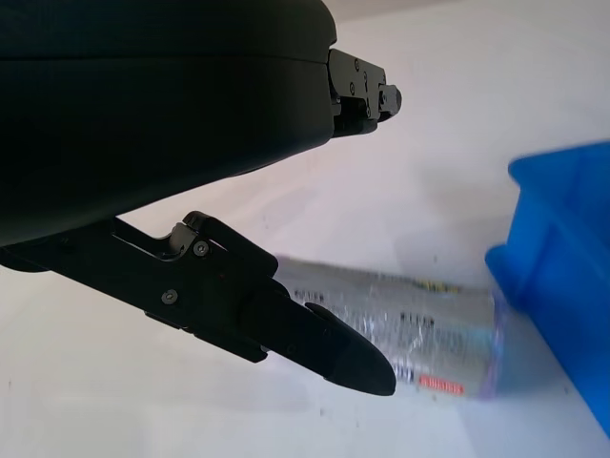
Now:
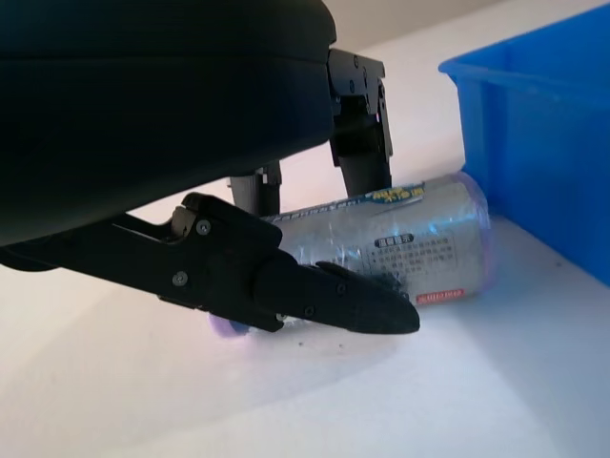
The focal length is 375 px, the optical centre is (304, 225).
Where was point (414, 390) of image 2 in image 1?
out of view
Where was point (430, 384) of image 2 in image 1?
out of view
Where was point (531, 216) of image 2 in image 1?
[558, 341]
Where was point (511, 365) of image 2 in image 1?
out of view
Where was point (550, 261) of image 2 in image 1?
[562, 390]
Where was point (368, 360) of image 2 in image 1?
[381, 445]
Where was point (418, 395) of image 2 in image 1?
out of view
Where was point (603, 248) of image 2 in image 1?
out of view
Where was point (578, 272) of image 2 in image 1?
[584, 410]
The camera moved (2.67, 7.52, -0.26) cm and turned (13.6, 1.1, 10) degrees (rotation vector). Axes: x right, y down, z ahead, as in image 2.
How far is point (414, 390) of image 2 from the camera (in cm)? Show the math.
Match in image 1: out of view, so can't triangulate
Estimated depth ≈ 12.6 cm
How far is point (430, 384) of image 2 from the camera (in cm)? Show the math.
Match in image 1: out of view, so can't triangulate
Estimated depth ≈ 12.7 cm
